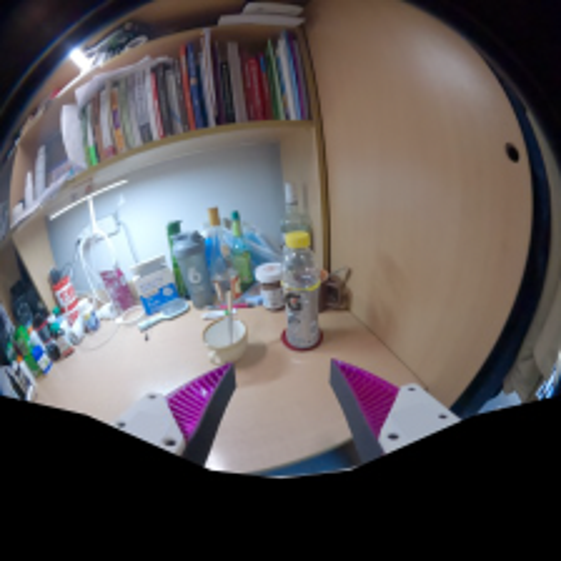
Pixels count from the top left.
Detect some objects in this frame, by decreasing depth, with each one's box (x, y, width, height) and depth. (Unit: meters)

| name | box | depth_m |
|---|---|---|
| green glass bottle | [230, 210, 23, 81] | 0.638 |
| clear glass bottle | [280, 183, 31, 65] | 0.599 |
| brown jar with white lid | [255, 263, 31, 48] | 0.554 |
| gray shaker bottle | [173, 230, 42, 78] | 0.537 |
| plastic bottle with yellow cap | [283, 230, 38, 121] | 0.375 |

